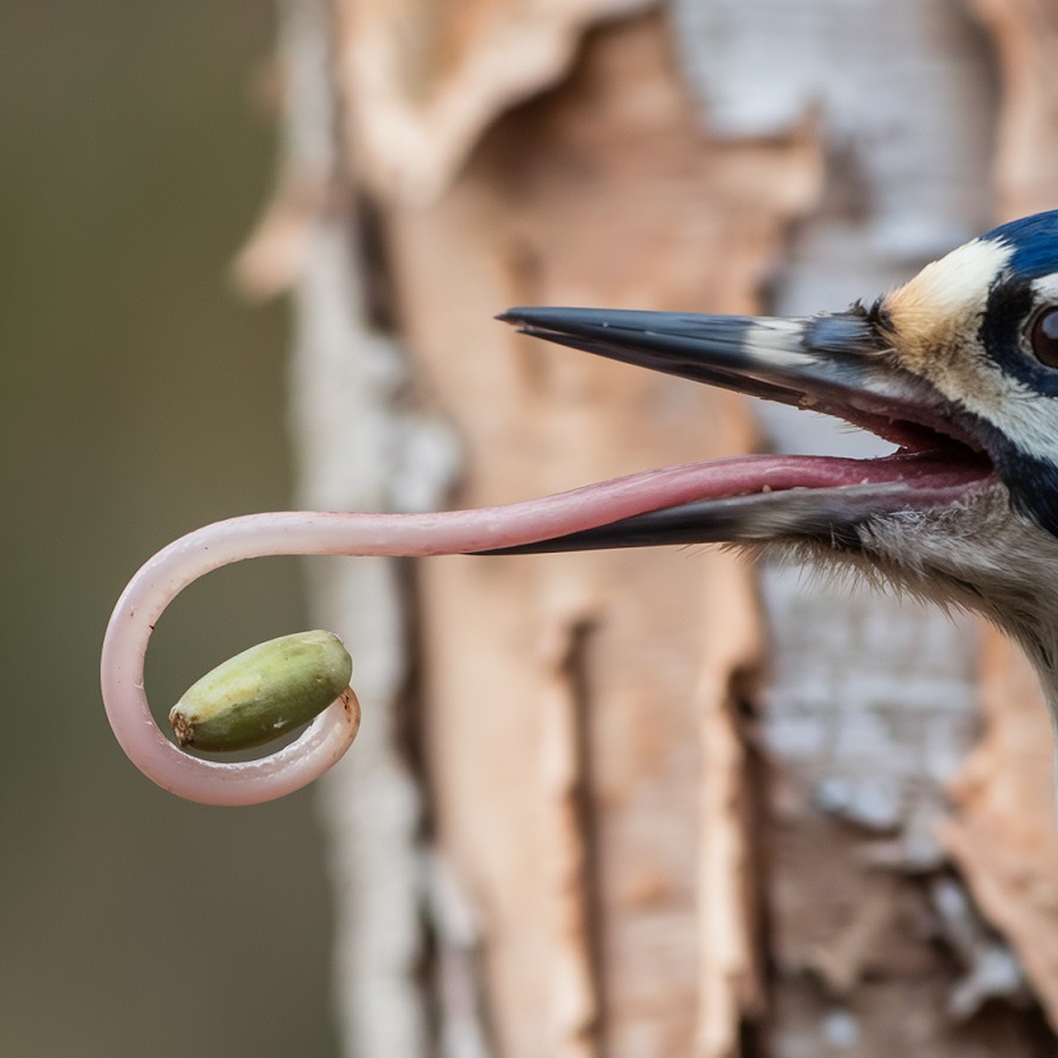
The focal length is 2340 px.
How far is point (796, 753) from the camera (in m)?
0.230
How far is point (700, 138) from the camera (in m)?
0.240
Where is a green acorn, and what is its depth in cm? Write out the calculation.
Position in the image: (262, 692)
Endpoints: (176, 733), (348, 652)
Size in the image = sqrt((348 - 176)**2 + (733 - 652)**2) = 190 px
True size ~ 1.4 cm
Distance = focal length * true size / size in the image = 2340 * 1.4 / 190 = 17.2 cm
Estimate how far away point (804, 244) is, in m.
0.235
